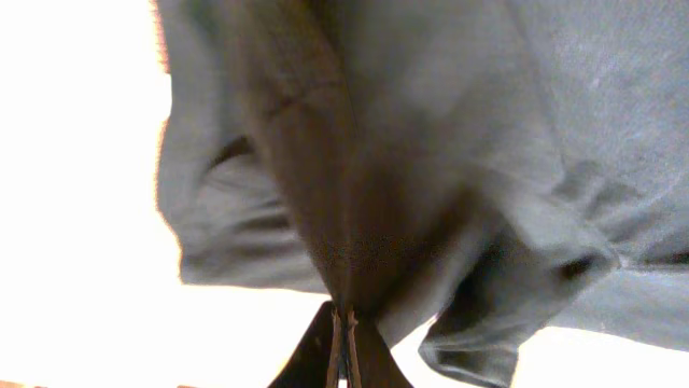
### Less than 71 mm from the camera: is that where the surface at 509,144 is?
No.

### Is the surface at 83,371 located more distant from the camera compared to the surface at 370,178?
Yes.

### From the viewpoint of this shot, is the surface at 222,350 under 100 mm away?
No.

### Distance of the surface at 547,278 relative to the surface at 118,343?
398 mm.

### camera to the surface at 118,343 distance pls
357 mm.

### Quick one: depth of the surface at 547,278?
205 mm.

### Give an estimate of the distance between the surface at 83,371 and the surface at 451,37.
516 mm.

